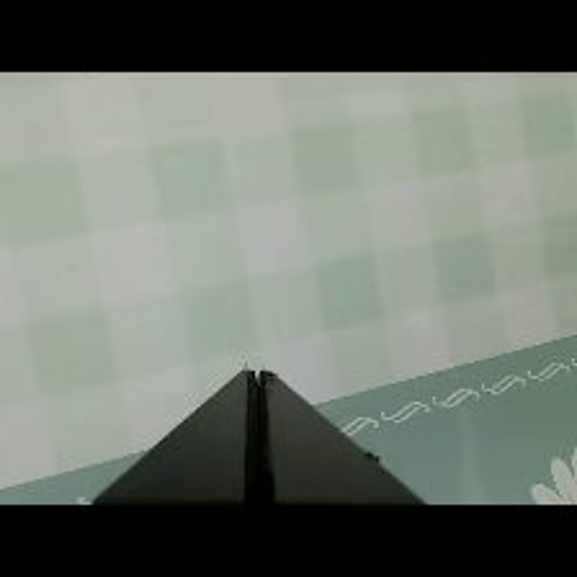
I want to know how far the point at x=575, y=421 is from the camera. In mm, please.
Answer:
399
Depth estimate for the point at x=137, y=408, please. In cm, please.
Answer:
32.2
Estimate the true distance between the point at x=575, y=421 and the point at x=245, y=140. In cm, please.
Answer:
27.4
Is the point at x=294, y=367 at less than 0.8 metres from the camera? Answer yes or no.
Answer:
yes
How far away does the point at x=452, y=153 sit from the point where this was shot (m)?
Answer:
0.373
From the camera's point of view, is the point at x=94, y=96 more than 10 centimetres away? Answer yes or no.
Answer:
yes
